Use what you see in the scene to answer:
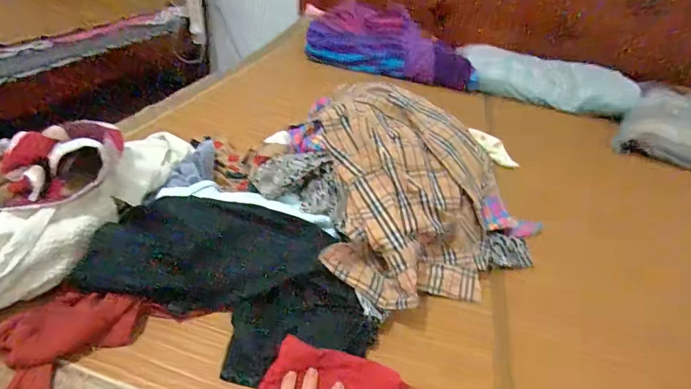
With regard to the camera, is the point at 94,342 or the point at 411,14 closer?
the point at 94,342

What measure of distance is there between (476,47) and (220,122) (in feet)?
3.650

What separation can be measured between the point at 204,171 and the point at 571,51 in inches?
64.32

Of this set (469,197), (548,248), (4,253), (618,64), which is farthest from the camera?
(618,64)

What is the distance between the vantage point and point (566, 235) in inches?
55.54

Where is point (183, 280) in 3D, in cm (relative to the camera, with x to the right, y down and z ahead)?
(-23.0, 12.2, 62.7)

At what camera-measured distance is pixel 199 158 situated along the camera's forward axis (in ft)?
2.732

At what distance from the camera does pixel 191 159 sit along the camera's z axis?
32.30 inches

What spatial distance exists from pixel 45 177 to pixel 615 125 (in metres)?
1.638

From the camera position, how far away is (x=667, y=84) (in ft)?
5.266

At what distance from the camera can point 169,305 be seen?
606 mm

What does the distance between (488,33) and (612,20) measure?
458 mm

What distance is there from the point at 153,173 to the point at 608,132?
1463 millimetres

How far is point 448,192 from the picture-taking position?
2.451 ft

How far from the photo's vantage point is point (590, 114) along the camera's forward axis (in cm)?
158.7

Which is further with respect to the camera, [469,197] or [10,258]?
[469,197]

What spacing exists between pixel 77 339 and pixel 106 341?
0.033 meters

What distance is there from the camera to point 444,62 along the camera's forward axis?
1816mm

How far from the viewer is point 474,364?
0.632 metres

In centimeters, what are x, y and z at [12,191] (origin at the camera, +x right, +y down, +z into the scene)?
(-43.9, -0.4, 58.1)

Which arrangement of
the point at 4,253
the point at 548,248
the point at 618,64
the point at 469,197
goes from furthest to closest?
the point at 618,64 > the point at 548,248 > the point at 469,197 > the point at 4,253

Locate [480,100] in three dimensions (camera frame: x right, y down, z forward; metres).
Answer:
(0.553, -0.385, 1.813)

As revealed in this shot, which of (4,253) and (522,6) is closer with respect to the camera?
(4,253)
